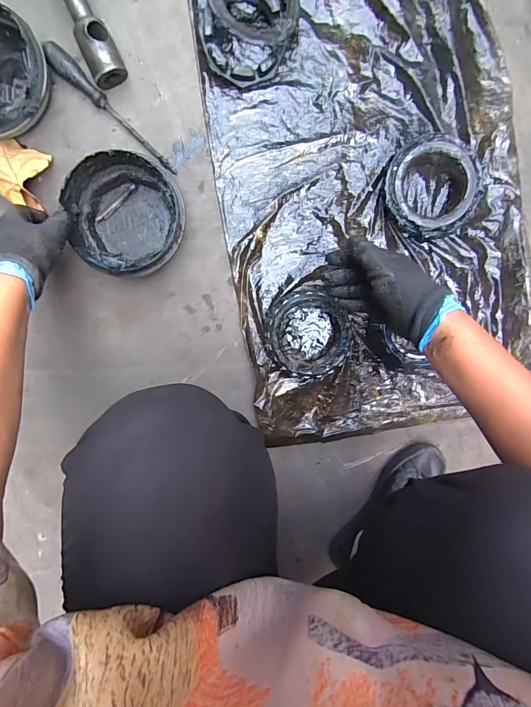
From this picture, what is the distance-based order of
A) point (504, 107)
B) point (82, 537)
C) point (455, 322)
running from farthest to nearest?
point (504, 107) > point (455, 322) > point (82, 537)

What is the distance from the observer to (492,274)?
561 mm

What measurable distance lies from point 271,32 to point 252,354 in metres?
0.44

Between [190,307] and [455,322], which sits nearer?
[455,322]

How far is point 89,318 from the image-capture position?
566 millimetres

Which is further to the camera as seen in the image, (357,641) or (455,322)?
(455,322)

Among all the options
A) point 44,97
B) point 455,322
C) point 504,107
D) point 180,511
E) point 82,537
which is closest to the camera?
point 180,511

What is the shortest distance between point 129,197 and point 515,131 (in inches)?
23.10

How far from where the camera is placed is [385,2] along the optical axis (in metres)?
0.50

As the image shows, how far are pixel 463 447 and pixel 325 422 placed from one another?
0.800 ft

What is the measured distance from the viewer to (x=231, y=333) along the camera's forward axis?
56.9 cm

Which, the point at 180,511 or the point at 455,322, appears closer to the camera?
the point at 180,511

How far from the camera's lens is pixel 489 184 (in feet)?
1.79

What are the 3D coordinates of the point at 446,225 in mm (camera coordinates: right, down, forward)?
(266, -188, 523)

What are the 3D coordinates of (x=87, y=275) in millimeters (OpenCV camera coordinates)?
(-277, -122, 552)

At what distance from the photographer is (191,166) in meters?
0.54

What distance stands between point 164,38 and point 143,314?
0.40 metres

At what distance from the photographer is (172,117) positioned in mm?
528

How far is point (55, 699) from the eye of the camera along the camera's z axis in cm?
15.5

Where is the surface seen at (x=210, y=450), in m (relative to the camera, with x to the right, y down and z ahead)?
(-0.036, 0.064, 0.235)

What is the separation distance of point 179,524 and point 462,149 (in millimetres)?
595

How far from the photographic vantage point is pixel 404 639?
0.21 meters

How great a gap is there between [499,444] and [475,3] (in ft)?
2.03
